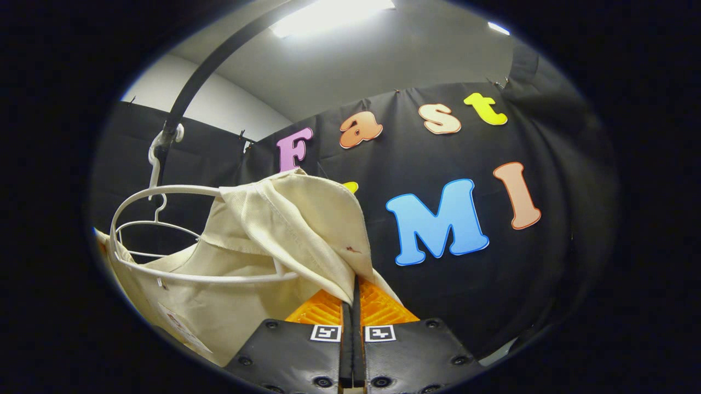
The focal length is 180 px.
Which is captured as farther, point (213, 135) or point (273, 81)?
point (273, 81)

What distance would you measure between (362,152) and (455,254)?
1.934 feet

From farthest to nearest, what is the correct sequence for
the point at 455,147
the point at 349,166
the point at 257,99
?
the point at 257,99 → the point at 349,166 → the point at 455,147

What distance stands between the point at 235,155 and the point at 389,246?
3.739 feet

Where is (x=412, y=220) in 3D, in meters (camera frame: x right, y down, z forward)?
(0.205, 0.077, 0.577)

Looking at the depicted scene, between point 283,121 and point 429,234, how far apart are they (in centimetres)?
252.5

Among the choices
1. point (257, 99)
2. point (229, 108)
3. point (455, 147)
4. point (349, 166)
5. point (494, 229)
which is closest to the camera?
point (494, 229)

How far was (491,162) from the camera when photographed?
0.50 m

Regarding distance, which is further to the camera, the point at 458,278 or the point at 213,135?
the point at 213,135

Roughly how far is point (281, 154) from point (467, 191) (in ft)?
3.21

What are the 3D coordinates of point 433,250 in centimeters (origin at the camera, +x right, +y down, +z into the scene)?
(26.9, 18.6, 52.0)

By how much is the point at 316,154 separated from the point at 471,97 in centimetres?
90.5

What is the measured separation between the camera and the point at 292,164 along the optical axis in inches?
34.83

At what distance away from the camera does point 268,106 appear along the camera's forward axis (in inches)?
75.18

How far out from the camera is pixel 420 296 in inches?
19.24

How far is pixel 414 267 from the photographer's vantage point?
529mm

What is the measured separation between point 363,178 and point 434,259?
0.44 metres

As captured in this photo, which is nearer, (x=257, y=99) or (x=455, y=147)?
(x=455, y=147)

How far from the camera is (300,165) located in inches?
33.95

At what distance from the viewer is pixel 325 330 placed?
0.06 metres

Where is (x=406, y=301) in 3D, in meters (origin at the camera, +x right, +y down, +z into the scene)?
(0.189, 0.399, 0.500)

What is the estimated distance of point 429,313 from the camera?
454mm

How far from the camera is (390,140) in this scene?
2.290 ft
